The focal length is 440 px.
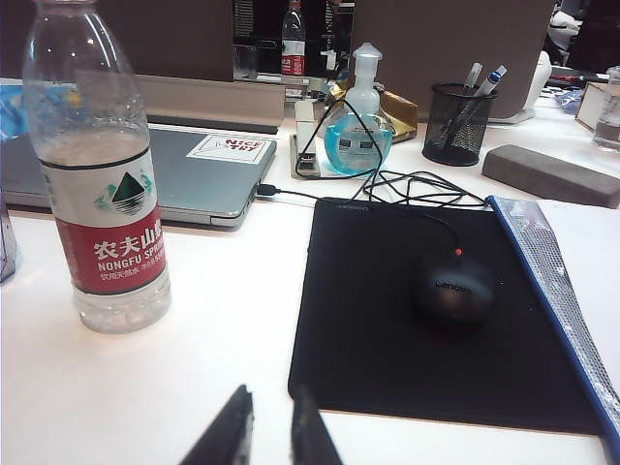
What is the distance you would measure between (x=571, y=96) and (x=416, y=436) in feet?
3.398

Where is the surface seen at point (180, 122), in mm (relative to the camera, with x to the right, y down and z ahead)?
(-226, -182, 740)

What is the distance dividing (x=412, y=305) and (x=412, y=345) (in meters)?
0.044

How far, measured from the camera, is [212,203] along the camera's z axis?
0.440m

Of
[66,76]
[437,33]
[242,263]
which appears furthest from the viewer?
[437,33]

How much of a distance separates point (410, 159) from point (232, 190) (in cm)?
29.2

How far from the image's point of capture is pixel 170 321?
1.060ft

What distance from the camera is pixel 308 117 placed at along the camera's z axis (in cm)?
62.2

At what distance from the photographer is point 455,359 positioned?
0.302m

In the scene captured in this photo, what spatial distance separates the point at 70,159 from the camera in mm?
243

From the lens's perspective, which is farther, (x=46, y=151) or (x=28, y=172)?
(x=28, y=172)

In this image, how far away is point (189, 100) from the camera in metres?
0.770

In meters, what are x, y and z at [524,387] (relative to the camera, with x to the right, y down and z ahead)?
(0.134, 0.100, 0.285)

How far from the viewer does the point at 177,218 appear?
43.2 centimetres

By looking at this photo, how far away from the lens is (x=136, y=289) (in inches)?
11.71

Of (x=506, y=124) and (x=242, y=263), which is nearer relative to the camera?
(x=242, y=263)

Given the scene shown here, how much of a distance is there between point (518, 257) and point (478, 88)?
0.323 m
